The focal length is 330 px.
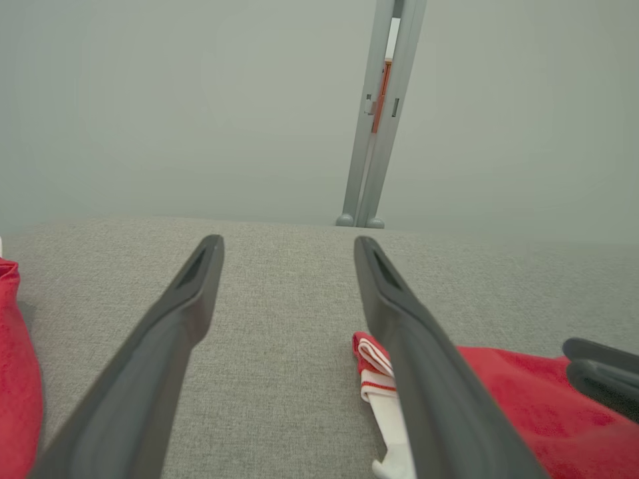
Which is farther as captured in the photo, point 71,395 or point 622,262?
point 622,262

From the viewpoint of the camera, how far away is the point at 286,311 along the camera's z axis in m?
0.280

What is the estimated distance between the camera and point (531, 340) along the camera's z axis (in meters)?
0.292

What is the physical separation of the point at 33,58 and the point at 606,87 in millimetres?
1103

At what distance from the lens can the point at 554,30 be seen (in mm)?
602

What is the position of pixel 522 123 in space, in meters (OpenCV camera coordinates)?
(0.404, -0.233, 0.687)

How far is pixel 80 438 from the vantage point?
0.150ft

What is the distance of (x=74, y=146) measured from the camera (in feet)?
2.031

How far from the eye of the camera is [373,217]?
0.776m

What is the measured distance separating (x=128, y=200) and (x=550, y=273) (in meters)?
0.767

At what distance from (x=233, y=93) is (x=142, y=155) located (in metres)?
0.239

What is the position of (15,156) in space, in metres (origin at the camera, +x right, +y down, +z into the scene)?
(-0.658, -0.180, 0.611)

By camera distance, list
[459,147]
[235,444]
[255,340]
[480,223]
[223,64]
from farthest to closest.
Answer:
[480,223] > [459,147] > [223,64] > [255,340] > [235,444]

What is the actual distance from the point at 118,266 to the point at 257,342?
0.565ft

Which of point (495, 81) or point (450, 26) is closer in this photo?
point (450, 26)

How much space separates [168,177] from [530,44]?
747 mm

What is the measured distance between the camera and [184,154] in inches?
25.82

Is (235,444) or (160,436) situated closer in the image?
(160,436)

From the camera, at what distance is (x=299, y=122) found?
650mm

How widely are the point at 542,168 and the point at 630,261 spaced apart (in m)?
0.340

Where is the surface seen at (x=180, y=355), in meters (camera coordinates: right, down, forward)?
(-0.030, 0.026, 0.069)

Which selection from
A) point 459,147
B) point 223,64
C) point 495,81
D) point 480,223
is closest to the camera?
point 223,64

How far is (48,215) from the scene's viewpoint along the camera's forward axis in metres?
0.687
